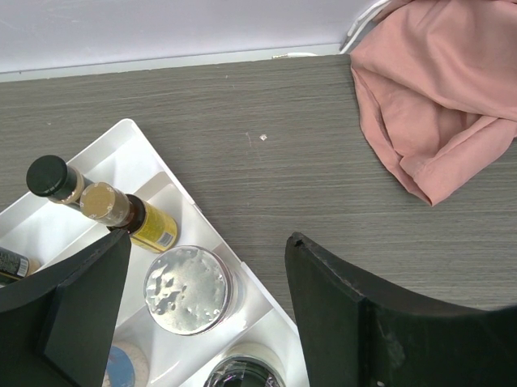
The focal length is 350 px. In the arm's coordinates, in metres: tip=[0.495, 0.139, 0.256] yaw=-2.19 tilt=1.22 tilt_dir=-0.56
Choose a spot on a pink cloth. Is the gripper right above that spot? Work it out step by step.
Pink cloth: at (455, 61)
Spot straight below the gripper: (230, 269)
Offset right in the image ≈ 0.208 m
Offset up in the image ≈ 0.191 m
Image right, in the arm's axes = (cos(yaw), sin(yaw)) = (cos(-2.19), sin(-2.19)) = (-0.580, -0.814)
Image up, in the arm's axes = (-sin(yaw), cos(yaw)) = (0.814, -0.580)
Move = offset right · image right + offset up · image up = 0.208 · (-0.580, -0.814) + 0.191 · (0.814, -0.580) = (0.035, -0.280) m
Target = tip + move = (0.495, 0.139) + (0.035, -0.280) = (0.530, -0.141) m
Distance to move = √(0.035² + (-0.280)²) = 0.282 m
Lined up (within 0.02 m)? 0.282 ≥ 0.02, so no
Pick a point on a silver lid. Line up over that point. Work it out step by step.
Silver lid: at (188, 282)
Spot straight below the gripper: (230, 269)
Offset right in the image ≈ -0.026 m
Offset up in the image ≈ -0.010 m
Image right, in the arm's axes = (cos(yaw), sin(yaw)) = (cos(-2.19), sin(-2.19)) = (-0.580, -0.814)
Image up, in the arm's axes = (-sin(yaw), cos(yaw)) = (0.814, -0.580)
Move = offset right · image right + offset up · image up = -0.026 · (-0.580, -0.814) + (-0.010) · (0.814, -0.580) = (0.007, 0.027) m
Target = tip + move = (0.495, 0.139) + (0.007, 0.027) = (0.502, 0.166) m
Distance to move = √(0.007² + 0.027²) = 0.028 m
Lined up already (within 0.02 m)? 0.028 ≥ 0.02, so no
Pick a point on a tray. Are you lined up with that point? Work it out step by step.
Tray: at (44, 231)
Spot straight below the gripper: (230, 269)
Offset right in the image ≈ -0.239 m
Offset up in the image ≈ 0.069 m
Image right, in the arm's axes = (cos(yaw), sin(yaw)) = (cos(-2.19), sin(-2.19)) = (-0.580, -0.814)
Image up, in the arm's axes = (-sin(yaw), cos(yaw)) = (0.814, -0.580)
Move = offset right · image right + offset up · image up = -0.239 · (-0.580, -0.814) + 0.069 · (0.814, -0.580) = (0.195, 0.155) m
Target = tip + move = (0.495, 0.139) + (0.195, 0.155) = (0.690, 0.294) m
Distance to move = √(0.195² + 0.155²) = 0.249 m
Lined up (within 0.02 m)? 0.249 ≥ 0.02, so no
